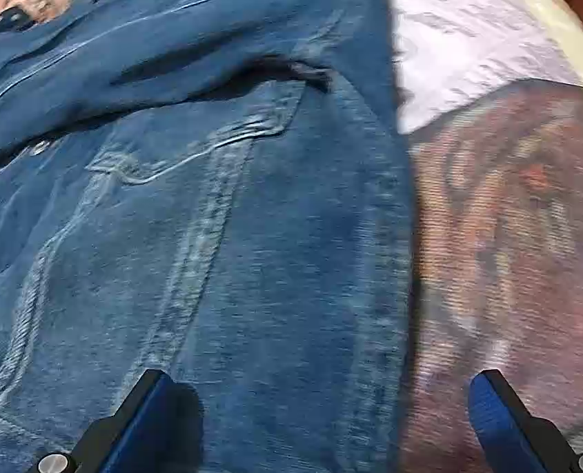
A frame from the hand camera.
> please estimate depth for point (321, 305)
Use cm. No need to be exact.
I'd estimate 12 centimeters.
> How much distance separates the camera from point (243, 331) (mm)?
It's about 125 millimeters away.
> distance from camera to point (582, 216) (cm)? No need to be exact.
13 centimeters.
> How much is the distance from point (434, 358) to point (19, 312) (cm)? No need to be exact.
About 16 centimeters, straight-line.
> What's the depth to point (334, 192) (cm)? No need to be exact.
It's roughly 15 centimeters from the lens.
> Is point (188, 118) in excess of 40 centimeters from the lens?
no
